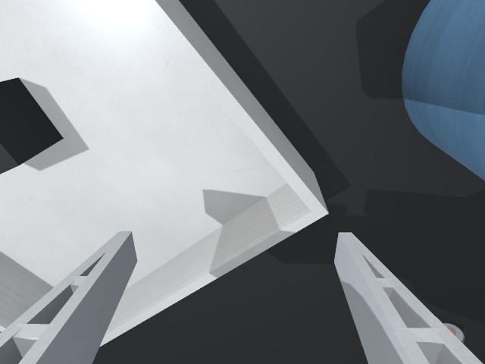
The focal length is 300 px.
[INFO] closer to gripper tips (the spot at pixel column 142, row 348, the spot at pixel column 356, row 230): spot at pixel column 356, row 230
[INFO] EE vertical move in image to aim at the tray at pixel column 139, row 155: up
[INFO] lateral correction for the tray (inches): left by 1.9
[INFO] claw tip to the spot at pixel column 247, row 106 distance (inches): 2.0
[INFO] camera-to-tray distance (inches): 5.7
